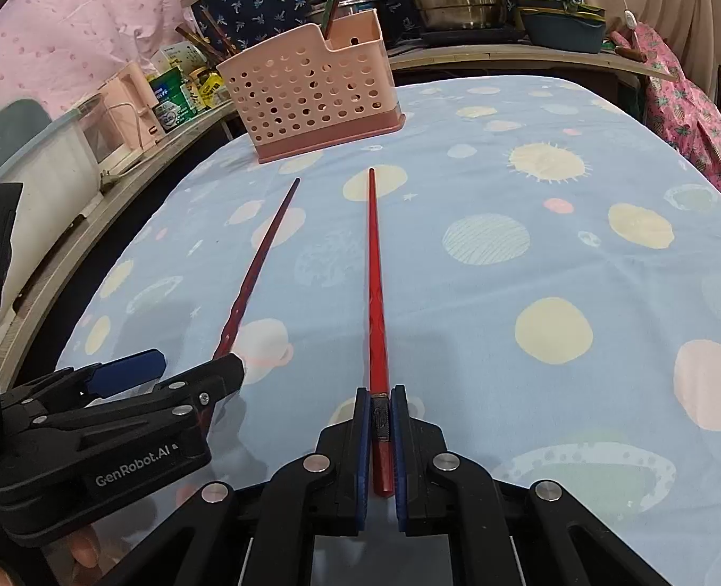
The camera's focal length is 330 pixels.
Between the surface at 522,96 and the surface at 309,255, the more distant from the lens is the surface at 522,96.
Between the surface at 436,333 and the surface at 190,141, the more distant from the lens is the surface at 190,141.
Between the surface at 424,86 and the surface at 552,105, the more distant from the lens is the surface at 424,86.
The surface at 468,341 is at a depth of 133 mm.
The distance separating the surface at 522,96 and the surface at 309,255 is roughly 357 mm.
The Euclidean distance from the surface at 552,105 to the surface at 424,86 measures 233 mm.
